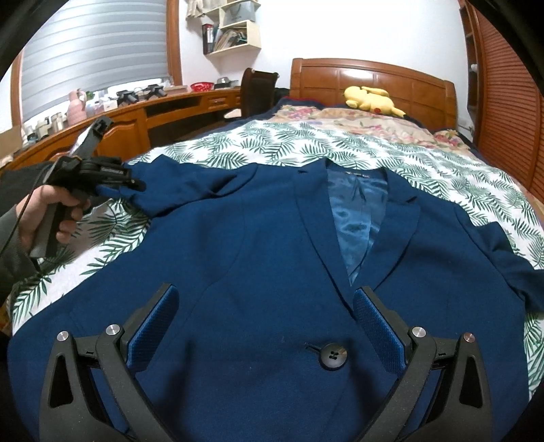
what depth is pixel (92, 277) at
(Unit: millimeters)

Roughly 154 mm

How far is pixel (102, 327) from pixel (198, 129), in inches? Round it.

Roughly 62 in

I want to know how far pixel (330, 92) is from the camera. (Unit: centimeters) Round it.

Roughly 137 cm

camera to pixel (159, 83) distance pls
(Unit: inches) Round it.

Roughly 51 in

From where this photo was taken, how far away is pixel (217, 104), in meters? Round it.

Roughly 1.43 m

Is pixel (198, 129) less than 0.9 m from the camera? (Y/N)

N

